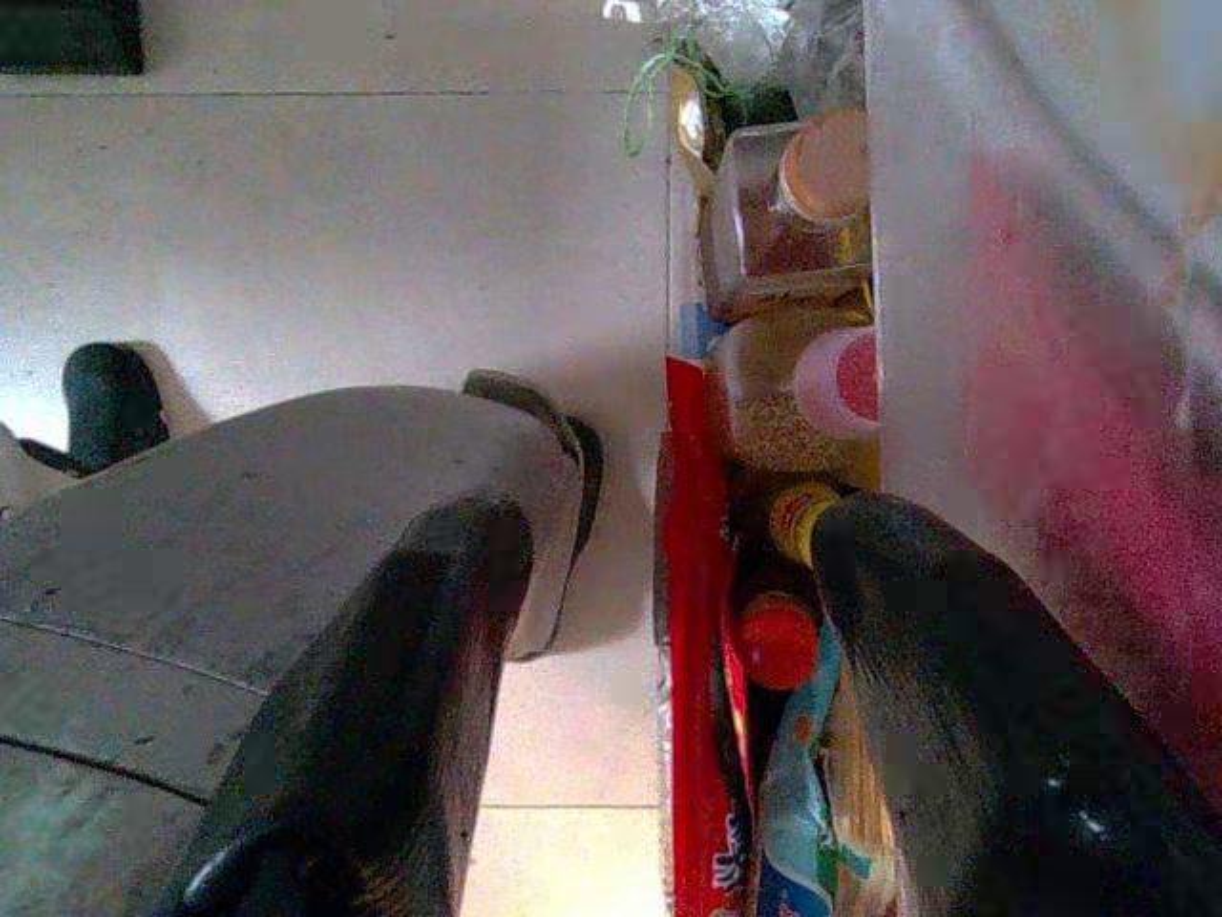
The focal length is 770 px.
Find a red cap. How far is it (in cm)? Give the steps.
Location: (778, 631)
Edges: (779, 593), (779, 690)
Size in the image = 690 - 593 = 97 px
Real size ≈ 4.2 cm
Depth = focal length * real size / size in the image = 770 * 4.2 / 97 = 33.3 cm
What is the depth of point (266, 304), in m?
0.617
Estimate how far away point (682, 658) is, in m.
0.346
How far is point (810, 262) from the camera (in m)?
0.320
